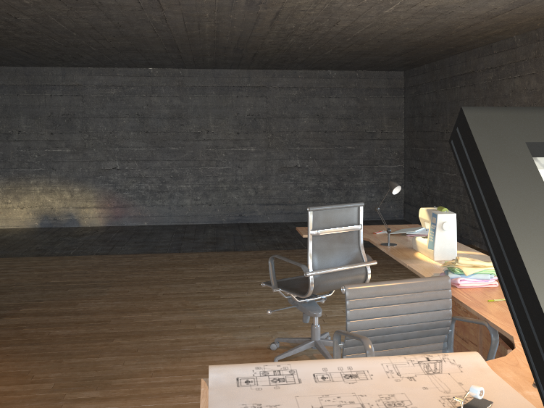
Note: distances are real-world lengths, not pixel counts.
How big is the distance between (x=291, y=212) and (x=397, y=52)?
3703mm

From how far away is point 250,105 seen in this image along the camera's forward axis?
10725 mm

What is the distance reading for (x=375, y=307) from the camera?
256 centimetres

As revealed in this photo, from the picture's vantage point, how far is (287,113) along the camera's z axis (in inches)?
425

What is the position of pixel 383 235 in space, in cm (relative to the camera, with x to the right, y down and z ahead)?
(78, 22, 448)

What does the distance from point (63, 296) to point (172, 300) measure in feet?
3.30

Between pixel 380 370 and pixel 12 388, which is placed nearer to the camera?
pixel 380 370

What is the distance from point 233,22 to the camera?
19.8 ft

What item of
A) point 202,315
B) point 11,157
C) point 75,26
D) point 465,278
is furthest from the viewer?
point 11,157

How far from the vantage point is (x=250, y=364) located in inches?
78.8

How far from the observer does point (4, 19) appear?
596 centimetres

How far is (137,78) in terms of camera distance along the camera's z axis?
10.5 meters

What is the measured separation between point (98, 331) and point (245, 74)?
662cm

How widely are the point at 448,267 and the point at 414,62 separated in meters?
7.03

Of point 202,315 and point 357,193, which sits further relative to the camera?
point 357,193

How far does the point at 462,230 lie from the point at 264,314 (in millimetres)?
4250

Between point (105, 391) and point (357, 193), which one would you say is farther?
point (357, 193)

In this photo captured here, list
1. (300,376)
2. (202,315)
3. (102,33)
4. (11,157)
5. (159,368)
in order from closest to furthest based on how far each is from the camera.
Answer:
(300,376), (159,368), (202,315), (102,33), (11,157)

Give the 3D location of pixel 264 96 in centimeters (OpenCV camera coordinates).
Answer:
(-12, -181, 1073)

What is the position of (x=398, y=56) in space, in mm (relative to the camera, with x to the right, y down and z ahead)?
(1753, -2052, 8684)

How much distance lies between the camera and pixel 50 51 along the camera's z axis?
8377mm

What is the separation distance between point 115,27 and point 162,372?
3743mm

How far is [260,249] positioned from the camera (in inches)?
334
